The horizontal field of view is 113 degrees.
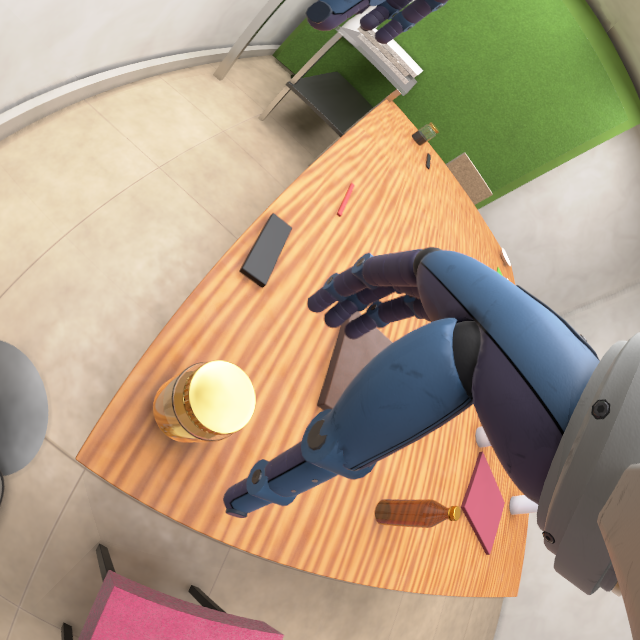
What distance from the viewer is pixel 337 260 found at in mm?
704

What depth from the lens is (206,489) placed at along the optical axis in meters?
0.359

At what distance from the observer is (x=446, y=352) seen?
0.266ft

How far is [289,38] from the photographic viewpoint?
2.412 metres

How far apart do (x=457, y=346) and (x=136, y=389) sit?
38.1 cm

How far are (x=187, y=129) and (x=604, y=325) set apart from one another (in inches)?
204.09

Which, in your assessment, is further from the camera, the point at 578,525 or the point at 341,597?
the point at 341,597

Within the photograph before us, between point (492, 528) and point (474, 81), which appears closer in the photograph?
point (492, 528)

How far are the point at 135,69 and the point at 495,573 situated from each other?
9.479 feet

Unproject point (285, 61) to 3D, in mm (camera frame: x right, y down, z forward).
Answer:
(-345, -2587, 2518)

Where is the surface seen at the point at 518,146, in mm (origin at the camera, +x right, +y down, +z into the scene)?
(1912, -1671, 2408)

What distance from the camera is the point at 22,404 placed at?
0.690m

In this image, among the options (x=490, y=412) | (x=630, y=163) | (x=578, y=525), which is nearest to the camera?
(x=578, y=525)

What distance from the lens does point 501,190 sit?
2909 mm

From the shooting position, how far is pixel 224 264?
19.72 inches

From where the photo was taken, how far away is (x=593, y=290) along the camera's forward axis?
3.541 m

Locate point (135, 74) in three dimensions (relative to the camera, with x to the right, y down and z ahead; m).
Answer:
(-1.078, -1.434, 1.295)

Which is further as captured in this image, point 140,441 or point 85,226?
point 85,226

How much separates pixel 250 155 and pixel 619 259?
15.429 ft

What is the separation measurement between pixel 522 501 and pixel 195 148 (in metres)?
2.248

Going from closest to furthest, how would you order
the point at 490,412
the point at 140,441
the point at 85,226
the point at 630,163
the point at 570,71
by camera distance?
the point at 490,412 → the point at 140,441 → the point at 85,226 → the point at 570,71 → the point at 630,163

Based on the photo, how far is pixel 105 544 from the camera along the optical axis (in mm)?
706

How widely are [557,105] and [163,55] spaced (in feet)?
10.682
